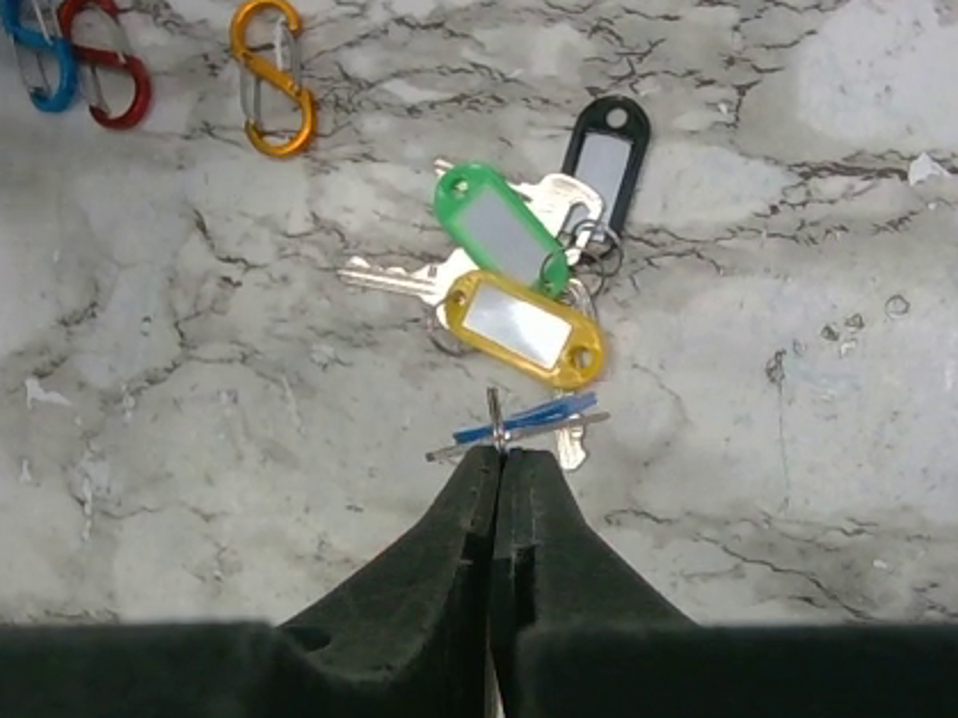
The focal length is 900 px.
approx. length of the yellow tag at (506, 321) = 0.050 m
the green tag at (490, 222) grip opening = 0.021 m
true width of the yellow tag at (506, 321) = 0.020 m
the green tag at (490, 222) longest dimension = 0.049 m
